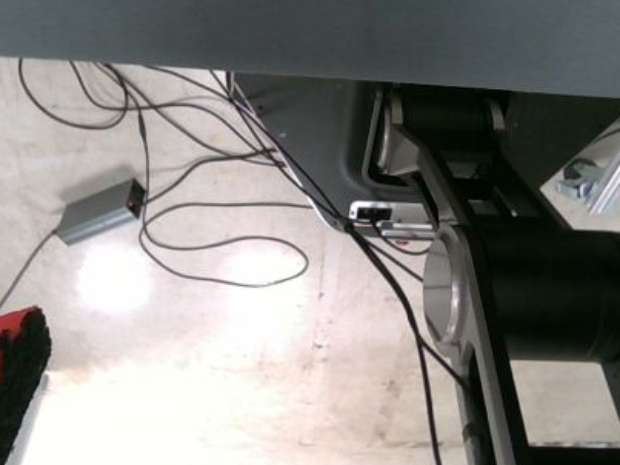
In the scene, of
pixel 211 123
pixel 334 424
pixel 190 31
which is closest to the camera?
pixel 190 31

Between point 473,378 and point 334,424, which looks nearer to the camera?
point 473,378

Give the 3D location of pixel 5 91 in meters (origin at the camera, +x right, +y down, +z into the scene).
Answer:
(-0.635, -0.293, 1.210)

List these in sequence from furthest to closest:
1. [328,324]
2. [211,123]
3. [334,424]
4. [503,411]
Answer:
[334,424], [328,324], [211,123], [503,411]

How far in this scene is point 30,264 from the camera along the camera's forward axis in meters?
1.579

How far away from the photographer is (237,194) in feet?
4.664

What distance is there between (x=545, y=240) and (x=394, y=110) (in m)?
0.344

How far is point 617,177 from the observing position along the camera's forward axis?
1.306m

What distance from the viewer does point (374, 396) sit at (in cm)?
205.4

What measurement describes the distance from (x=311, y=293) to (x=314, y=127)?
32.43 inches

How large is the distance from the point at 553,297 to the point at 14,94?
1.134 metres

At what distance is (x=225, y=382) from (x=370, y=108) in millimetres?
1339

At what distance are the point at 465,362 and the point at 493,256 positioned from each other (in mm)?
93

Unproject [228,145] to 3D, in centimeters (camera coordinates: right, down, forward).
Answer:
(-18.1, -19.3, 131.8)

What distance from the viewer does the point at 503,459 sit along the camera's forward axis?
0.414 m

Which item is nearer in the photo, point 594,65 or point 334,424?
point 594,65

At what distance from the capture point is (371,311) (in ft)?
5.668

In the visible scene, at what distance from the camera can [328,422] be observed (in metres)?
2.171

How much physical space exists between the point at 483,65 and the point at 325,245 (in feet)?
4.354

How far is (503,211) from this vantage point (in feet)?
2.416

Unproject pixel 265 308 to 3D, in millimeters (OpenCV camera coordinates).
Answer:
(-128, 214, 1713)

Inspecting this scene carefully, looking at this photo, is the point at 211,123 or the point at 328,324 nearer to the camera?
the point at 211,123

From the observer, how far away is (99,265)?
5.200 feet
